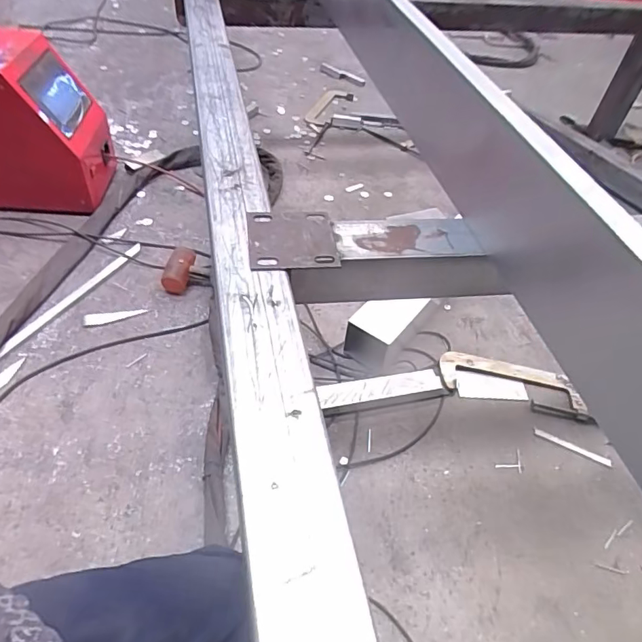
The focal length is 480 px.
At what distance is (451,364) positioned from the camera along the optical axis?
110.0 centimetres

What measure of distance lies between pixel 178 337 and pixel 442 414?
0.602 metres

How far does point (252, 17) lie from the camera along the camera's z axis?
1389mm

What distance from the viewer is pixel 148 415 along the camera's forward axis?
3.088 ft

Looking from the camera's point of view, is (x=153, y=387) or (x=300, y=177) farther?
(x=300, y=177)

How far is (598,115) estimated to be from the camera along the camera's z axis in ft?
6.780

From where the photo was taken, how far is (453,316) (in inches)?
48.43

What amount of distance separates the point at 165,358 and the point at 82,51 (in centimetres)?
199.4

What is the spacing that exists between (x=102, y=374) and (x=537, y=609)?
902mm

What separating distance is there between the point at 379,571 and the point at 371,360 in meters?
0.432

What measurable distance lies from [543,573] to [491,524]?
0.348ft

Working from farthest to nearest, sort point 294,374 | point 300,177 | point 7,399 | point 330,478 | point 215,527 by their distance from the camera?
point 300,177 → point 7,399 → point 215,527 → point 294,374 → point 330,478

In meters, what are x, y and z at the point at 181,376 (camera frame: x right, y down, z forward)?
(-0.291, 0.116, 1.010)

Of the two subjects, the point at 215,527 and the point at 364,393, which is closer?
the point at 215,527

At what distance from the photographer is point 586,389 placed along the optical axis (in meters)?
0.640

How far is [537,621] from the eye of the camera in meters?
0.764

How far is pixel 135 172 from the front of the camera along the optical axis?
4.847 ft

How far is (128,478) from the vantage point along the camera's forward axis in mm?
849

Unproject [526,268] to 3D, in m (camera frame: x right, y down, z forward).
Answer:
(0.270, -0.069, 0.635)

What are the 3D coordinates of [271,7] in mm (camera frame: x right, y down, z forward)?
(-139, -885, 1367)

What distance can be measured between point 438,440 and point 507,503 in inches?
6.49

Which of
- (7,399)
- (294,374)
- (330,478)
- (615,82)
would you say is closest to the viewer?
(330,478)

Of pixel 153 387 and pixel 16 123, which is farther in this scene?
pixel 16 123
